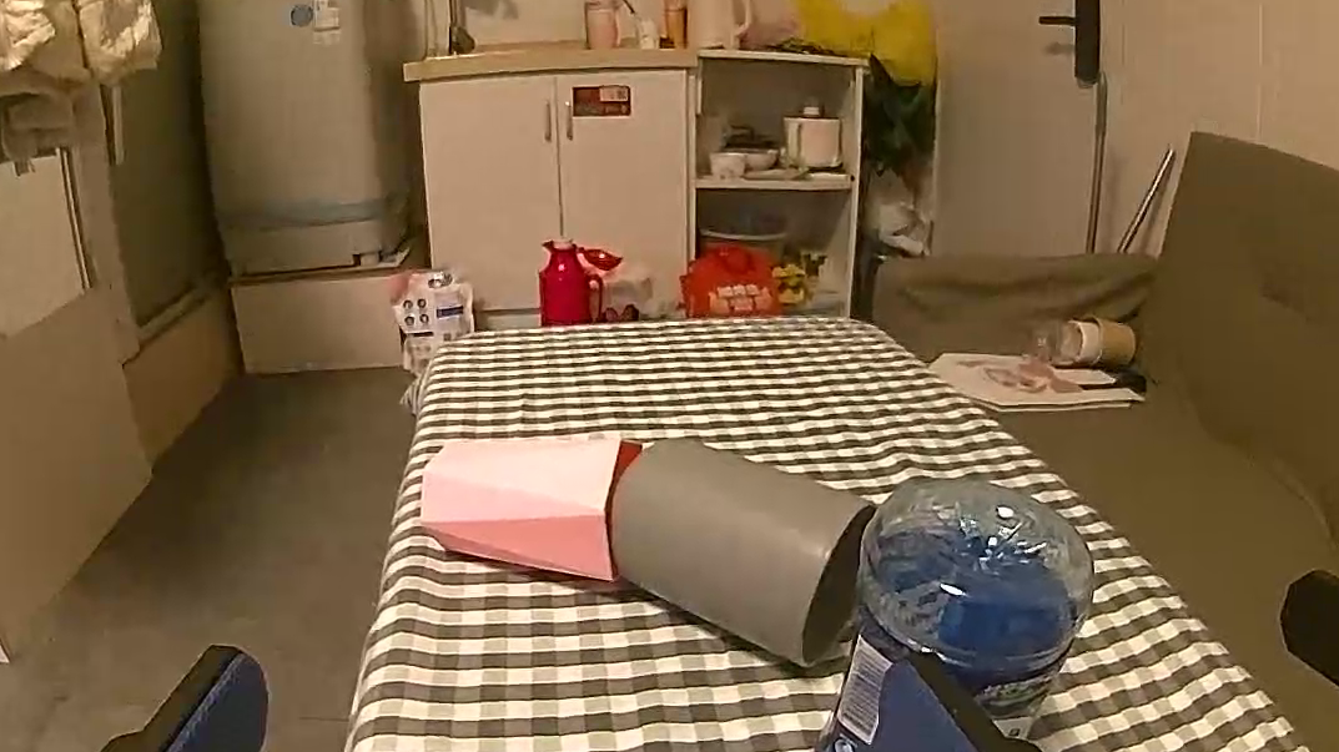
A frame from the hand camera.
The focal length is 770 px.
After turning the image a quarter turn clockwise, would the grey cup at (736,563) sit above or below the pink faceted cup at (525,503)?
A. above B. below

B

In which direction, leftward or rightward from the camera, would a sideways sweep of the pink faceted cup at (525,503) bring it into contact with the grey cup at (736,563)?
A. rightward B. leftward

A

